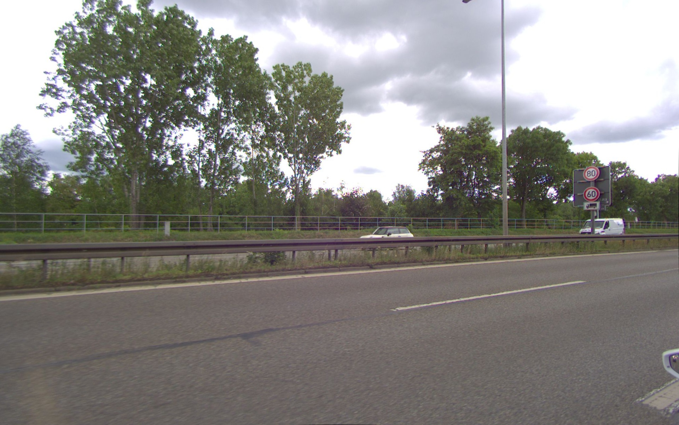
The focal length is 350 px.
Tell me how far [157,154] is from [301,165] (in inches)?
484

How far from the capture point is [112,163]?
31983 millimetres

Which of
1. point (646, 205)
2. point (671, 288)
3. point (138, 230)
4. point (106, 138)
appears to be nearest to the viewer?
point (671, 288)

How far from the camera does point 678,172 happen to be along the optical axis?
7973 cm

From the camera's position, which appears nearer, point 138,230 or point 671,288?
point 671,288

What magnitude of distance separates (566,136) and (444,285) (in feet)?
152

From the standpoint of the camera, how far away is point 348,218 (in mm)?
38127

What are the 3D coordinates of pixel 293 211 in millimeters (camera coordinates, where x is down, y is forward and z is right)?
(-342, 35007, -4852)

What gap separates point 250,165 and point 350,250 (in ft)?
85.5

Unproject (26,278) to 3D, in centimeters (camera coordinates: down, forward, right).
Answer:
(115, 653, -591)

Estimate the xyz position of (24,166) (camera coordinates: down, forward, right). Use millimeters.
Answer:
(-3595, 27127, -24728)

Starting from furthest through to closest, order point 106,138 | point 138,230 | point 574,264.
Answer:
point 106,138 > point 138,230 > point 574,264

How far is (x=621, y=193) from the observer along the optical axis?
64.5 metres

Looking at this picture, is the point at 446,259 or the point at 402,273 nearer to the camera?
the point at 402,273

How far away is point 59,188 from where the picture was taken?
100 ft

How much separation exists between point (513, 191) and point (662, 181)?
137 ft

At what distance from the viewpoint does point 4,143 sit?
25954 mm

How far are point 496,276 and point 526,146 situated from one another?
4680 centimetres

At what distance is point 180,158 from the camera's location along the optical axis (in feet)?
108

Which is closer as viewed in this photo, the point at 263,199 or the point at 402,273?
the point at 402,273

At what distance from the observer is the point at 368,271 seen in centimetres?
877

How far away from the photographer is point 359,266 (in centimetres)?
972

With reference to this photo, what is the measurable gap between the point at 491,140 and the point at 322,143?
2322 cm
